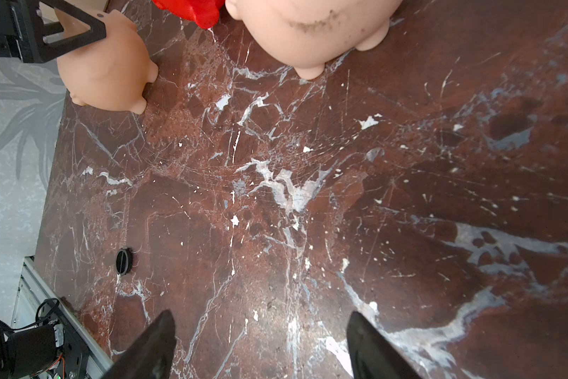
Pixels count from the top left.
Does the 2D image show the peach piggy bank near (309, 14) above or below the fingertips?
above

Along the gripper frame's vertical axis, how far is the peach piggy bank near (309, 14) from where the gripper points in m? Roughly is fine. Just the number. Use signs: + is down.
-0.11

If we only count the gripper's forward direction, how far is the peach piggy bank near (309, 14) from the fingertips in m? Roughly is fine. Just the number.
0.10

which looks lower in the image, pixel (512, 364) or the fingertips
pixel (512, 364)

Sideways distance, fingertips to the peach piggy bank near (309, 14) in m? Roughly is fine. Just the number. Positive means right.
0.03

